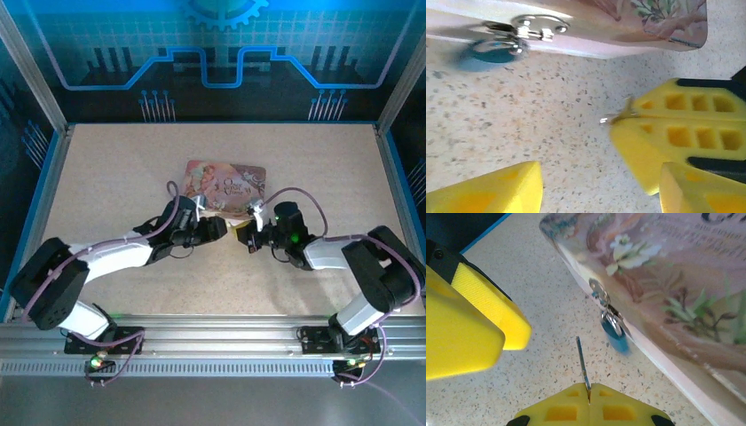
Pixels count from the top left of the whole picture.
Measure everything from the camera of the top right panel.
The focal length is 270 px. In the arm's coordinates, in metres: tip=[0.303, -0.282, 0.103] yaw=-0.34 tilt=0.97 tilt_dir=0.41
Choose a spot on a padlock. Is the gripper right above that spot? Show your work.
Padlock: pixel (493, 52)
Where the gripper would land: (485, 148)
Offset right in the picture: about -0.017 m (measured parallel to the ground, though from here the point appears right of the landing spot)
Offset up in the picture: about 0.047 m
Picture right, in the arm's axes = (cos(yaw), sin(yaw)) = (cos(-0.34), sin(-0.34)) = (0.943, -0.333)
Picture up, in the arm's axes = (-sin(yaw), cos(yaw)) = (0.333, 0.943)
Move = offset right * picture right + offset up * picture up = -0.017 * (0.943, -0.333) + 0.047 * (0.333, 0.943) = (0.000, 0.050) m
New position = tip + move = (0.303, -0.282) + (0.000, 0.050) = (0.303, -0.232) m
Distance to move = sqrt(0.000^2 + 0.050^2) = 0.050 m
Lined up (within 0.02 m)? 0.050 >= 0.02, so no
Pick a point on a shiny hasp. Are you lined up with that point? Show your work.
Shiny hasp: pixel (531, 28)
Where the gripper would land: (485, 148)
Offset right in the picture: about -0.016 m (measured parallel to the ground, though from here the point appears right of the landing spot)
Offset up in the picture: about 0.052 m
Picture right, in the arm's axes = (cos(yaw), sin(yaw)) = (cos(-0.34), sin(-0.34)) = (0.943, -0.333)
Picture up, in the arm's axes = (-sin(yaw), cos(yaw)) = (0.333, 0.943)
Move = offset right * picture right + offset up * picture up = -0.016 * (0.943, -0.333) + 0.052 * (0.333, 0.943) = (0.002, 0.054) m
New position = tip + move = (0.303, -0.282) + (0.002, 0.054) = (0.305, -0.228) m
Distance to move = sqrt(0.002^2 + 0.054^2) = 0.054 m
Lined up (within 0.02 m)? 0.054 >= 0.02, so no
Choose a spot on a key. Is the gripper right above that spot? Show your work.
Key: pixel (615, 117)
Where the gripper would land: (485, 148)
Offset right in the picture: about 0.032 m
Offset up in the picture: about 0.019 m
Picture right, in the arm's axes = (cos(yaw), sin(yaw)) = (cos(-0.34), sin(-0.34)) = (0.943, -0.333)
Picture up, in the arm's axes = (-sin(yaw), cos(yaw)) = (0.333, 0.943)
Move = offset right * picture right + offset up * picture up = 0.032 * (0.943, -0.333) + 0.019 * (0.333, 0.943) = (0.037, 0.007) m
New position = tip + move = (0.303, -0.282) + (0.037, 0.007) = (0.340, -0.275) m
Distance to move = sqrt(0.037^2 + 0.007^2) = 0.038 m
Lined up (within 0.02 m)? 0.038 >= 0.02, so no
